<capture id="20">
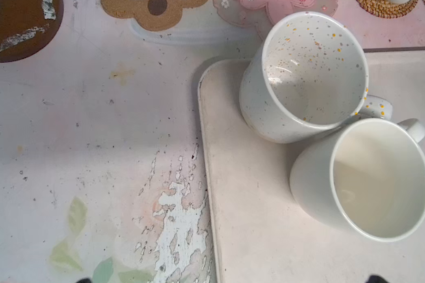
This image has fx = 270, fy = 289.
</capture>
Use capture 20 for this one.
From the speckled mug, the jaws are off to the left as seen in the photo.
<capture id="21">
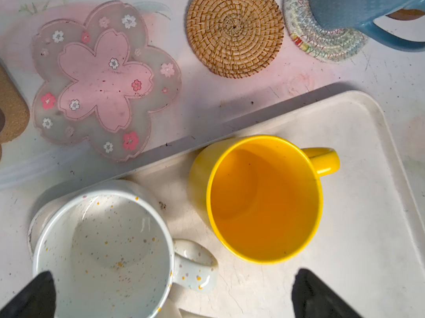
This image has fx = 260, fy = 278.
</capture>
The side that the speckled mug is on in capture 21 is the left.
